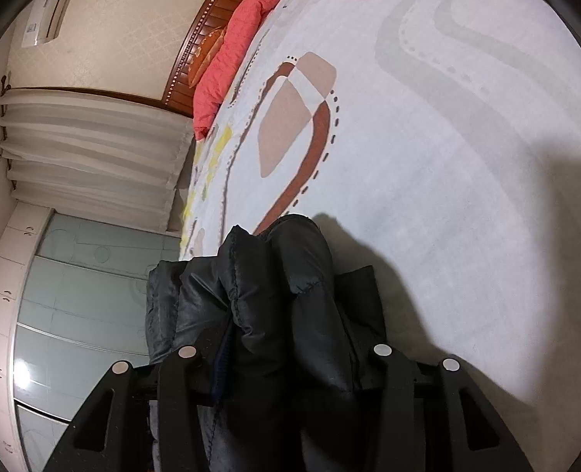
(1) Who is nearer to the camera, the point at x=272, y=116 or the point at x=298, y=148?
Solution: The point at x=298, y=148
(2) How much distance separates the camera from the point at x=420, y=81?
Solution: Roughly 0.081 meters
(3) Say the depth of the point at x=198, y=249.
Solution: Roughly 0.451 meters
